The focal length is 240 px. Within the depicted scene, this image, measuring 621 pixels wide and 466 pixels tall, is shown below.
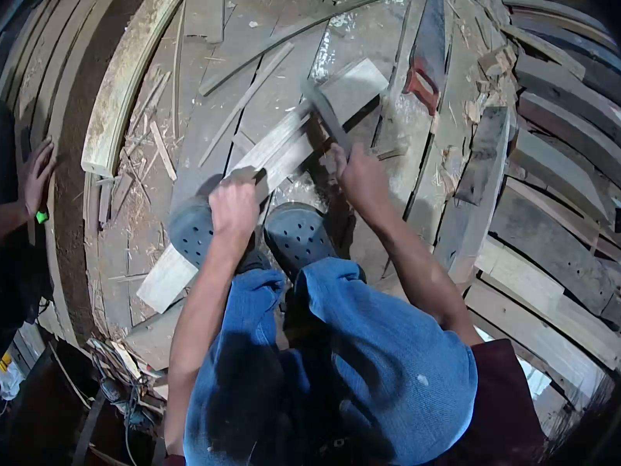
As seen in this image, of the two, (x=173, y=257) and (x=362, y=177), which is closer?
(x=362, y=177)

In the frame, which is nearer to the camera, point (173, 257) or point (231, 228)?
point (231, 228)

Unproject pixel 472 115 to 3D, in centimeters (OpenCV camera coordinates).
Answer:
(45.4, -32.2, 49.1)

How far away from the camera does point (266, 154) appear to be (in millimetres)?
411

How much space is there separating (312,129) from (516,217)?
0.66m

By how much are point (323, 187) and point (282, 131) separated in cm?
15.2

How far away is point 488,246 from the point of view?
0.59 m

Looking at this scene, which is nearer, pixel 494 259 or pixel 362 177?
pixel 362 177

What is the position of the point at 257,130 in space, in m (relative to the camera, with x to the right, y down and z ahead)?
(-0.105, -0.207, 0.441)

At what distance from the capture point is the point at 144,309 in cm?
51.6

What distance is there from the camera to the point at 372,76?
39.3 cm

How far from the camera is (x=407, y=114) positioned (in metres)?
0.48

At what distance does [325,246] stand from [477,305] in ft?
1.87

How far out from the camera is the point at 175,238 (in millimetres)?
342

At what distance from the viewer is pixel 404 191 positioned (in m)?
0.55

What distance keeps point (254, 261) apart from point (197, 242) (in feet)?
0.39

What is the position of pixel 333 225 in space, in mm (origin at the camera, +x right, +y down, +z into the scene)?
(51, -17, 532)

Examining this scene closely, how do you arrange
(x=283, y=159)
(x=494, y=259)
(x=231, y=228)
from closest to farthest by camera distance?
1. (x=231, y=228)
2. (x=283, y=159)
3. (x=494, y=259)

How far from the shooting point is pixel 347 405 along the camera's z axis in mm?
176

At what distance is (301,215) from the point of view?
1.565ft

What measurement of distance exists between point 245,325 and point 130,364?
68.3cm

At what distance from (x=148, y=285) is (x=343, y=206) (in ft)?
1.61

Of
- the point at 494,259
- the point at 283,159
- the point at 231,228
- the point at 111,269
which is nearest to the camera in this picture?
the point at 231,228
